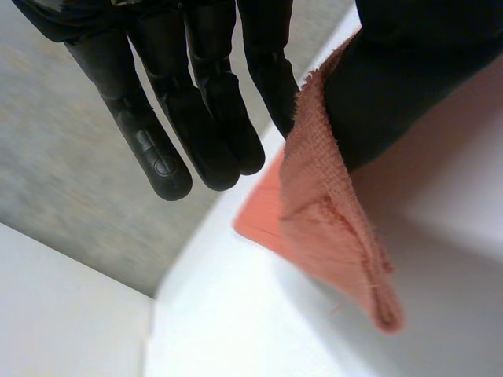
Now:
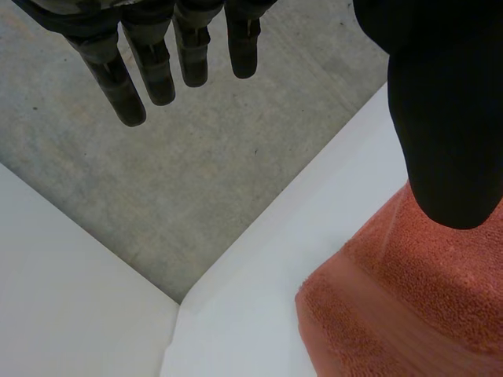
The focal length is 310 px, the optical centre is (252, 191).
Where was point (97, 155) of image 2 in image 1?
[37, 158]
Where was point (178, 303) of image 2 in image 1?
[152, 297]
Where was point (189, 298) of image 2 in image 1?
[162, 289]
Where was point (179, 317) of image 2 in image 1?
[155, 311]
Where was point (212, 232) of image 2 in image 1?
[175, 220]
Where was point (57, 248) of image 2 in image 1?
[8, 263]
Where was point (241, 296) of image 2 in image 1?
[214, 272]
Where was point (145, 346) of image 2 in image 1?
[124, 343]
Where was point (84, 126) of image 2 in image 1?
[15, 128]
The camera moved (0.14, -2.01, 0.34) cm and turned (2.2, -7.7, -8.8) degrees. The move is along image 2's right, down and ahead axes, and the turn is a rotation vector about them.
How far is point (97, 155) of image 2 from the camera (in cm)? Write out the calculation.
In image 1: (37, 158)
Lens distortion: small
Without the rotation = (37, 158) rotated by (-2.2, 7.7, 8.8) degrees = (100, 145)
Shift in y = 145 - 155 = -10 px
Pixels from centre = 145 - 191 = -46 px
Depth = (focal length × move down - pixels from centre × move ahead) / shift = (310 × (-2.01) - (-46) × 0.34) / (-10) = (-623.1 - (-15.64)) / (-10) = -607.46 / (-10) = 60.7 cm
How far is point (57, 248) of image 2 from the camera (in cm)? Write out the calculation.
In image 1: (8, 263)
Lens distortion: small
Without the rotation = (8, 263) rotated by (-2.2, 7.7, 8.8) degrees = (60, 236)
Shift in y = 236 - 248 = -12 px
Pixels from centre = 236 - 191 = 45 px
Depth = (focal length × move down - pixels from centre × move ahead) / shift = (310 × (-2.01) - 45 × 0.34) / (-12) = (-623.1 - 15.3) / (-12) = -638.4 / (-12) = 53.2 cm
